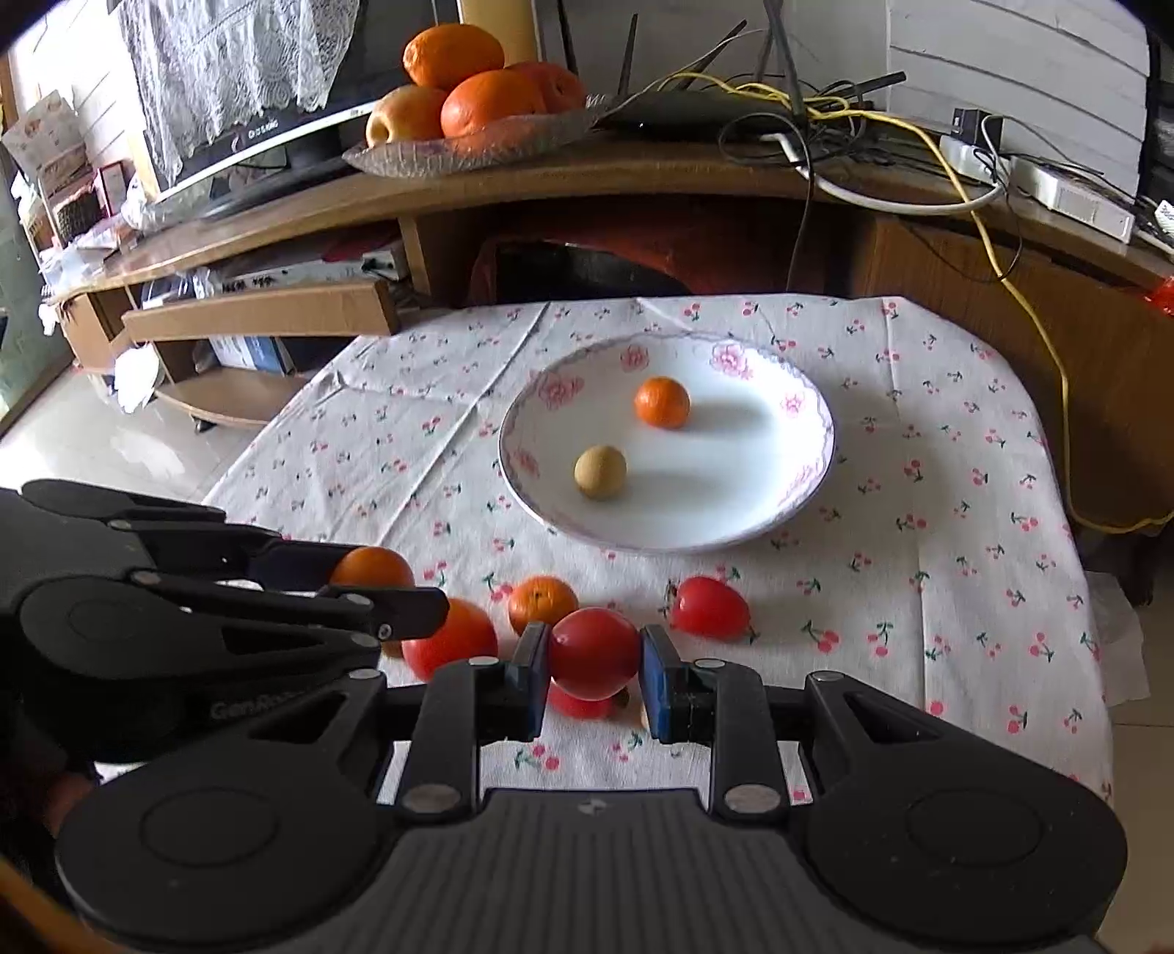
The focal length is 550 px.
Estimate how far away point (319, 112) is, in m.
0.543
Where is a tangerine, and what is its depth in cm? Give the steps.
Pixel: (541, 604)
Endpoints: (507, 610), (574, 592)
Size in the image = √((574 - 507)² + (610 - 592)²) = 69 px
Real size ≈ 3.2 cm
Depth = focal length · real size / size in the image = 550 · 3.2 / 69 = 25.5 cm
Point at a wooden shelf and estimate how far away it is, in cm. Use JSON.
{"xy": [661, 177], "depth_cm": 35.0}
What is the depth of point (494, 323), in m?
0.461
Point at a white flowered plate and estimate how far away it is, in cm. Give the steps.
Pixel: (800, 470)
Endpoints: (499, 445), (834, 438)
Size in the image = √((834 - 499)² + (445 - 438)²) = 335 px
Real size ≈ 18.0 cm
Depth = focal length · real size / size in the image = 550 · 18.0 / 335 = 29.6 cm
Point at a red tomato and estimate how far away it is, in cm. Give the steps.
Pixel: (709, 606)
Endpoints: (673, 598), (750, 620)
Size in the image = √((750 - 673)² + (620 - 598)²) = 80 px
Real size ≈ 3.5 cm
Depth = focal length · real size / size in the image = 550 · 3.5 / 80 = 24.1 cm
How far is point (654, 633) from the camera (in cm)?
13.0
